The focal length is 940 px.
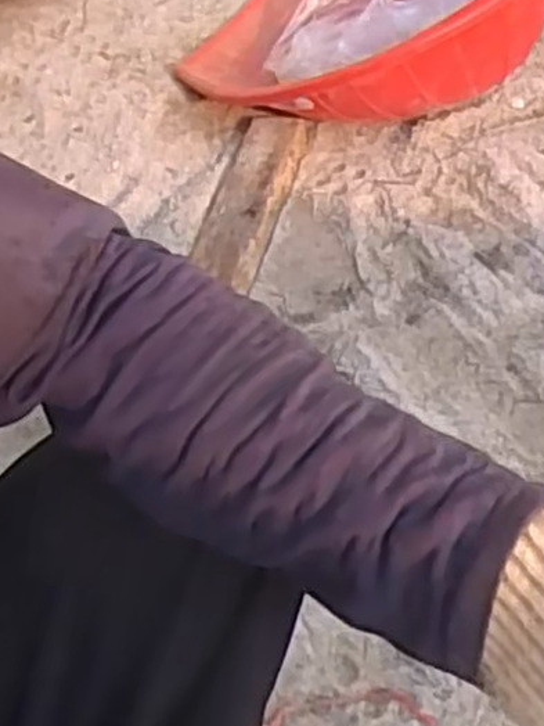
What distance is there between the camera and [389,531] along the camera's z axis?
0.322 metres

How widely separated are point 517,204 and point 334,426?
661 millimetres

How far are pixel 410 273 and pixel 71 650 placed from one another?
0.561m

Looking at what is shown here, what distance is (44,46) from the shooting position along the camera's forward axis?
1.239 m

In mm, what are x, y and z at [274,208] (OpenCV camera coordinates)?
(3, -163, 976)

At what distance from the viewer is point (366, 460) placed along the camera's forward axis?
12.92 inches

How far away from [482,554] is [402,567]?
0.030 metres

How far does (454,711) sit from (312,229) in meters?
0.469

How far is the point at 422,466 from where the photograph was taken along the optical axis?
0.320 m

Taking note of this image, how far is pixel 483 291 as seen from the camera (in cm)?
88.4

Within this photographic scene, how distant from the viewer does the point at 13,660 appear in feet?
1.455

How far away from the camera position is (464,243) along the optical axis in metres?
0.922

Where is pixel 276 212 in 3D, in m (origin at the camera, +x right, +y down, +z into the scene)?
(0.004, -0.159, 0.978)

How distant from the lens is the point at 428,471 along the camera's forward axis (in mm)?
318

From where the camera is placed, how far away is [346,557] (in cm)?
33.5

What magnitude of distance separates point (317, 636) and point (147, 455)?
0.410m

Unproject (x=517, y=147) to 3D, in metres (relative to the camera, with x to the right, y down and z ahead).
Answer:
(0.257, -0.226, 0.969)
